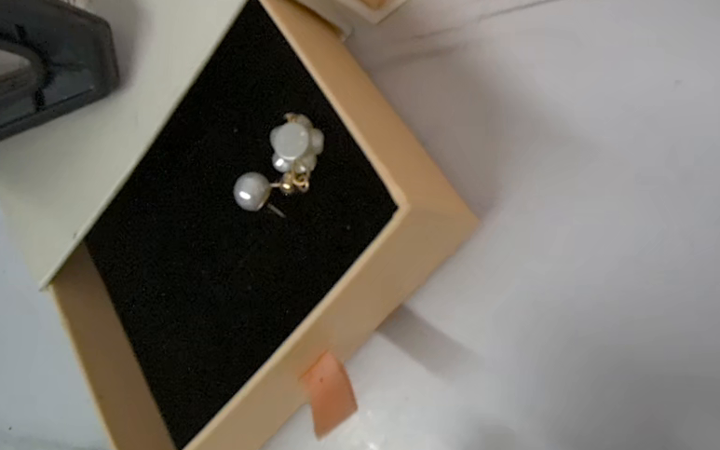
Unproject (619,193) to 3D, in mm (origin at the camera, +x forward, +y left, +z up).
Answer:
(123, -53, 6)

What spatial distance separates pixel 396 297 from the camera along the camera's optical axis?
13.6 cm

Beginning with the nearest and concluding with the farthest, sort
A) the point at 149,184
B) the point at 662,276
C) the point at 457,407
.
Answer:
the point at 662,276
the point at 457,407
the point at 149,184

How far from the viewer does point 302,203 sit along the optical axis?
139mm

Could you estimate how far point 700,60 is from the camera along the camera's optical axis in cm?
11.7

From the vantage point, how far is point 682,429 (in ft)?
0.377

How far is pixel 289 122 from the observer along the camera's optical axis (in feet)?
0.449

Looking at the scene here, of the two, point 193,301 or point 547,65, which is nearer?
point 547,65

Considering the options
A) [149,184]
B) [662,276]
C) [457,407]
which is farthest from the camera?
[149,184]

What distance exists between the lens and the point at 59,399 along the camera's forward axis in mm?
212

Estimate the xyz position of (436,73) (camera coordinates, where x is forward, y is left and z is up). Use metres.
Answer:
(0.147, -0.019, 0.034)

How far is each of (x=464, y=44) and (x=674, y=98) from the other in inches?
1.90

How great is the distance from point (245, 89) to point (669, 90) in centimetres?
9.2

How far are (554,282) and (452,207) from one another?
0.087ft

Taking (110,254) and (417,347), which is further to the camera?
(110,254)

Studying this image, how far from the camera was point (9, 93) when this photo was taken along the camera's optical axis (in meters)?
0.145

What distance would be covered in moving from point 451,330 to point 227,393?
0.174ft

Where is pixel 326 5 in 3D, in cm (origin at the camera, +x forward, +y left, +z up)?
(14.6, 0.7, 4.8)

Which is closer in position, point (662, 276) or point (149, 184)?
point (662, 276)

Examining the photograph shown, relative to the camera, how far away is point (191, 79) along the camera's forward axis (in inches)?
5.50

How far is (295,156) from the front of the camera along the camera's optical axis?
5.24 inches

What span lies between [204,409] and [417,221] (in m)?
0.072
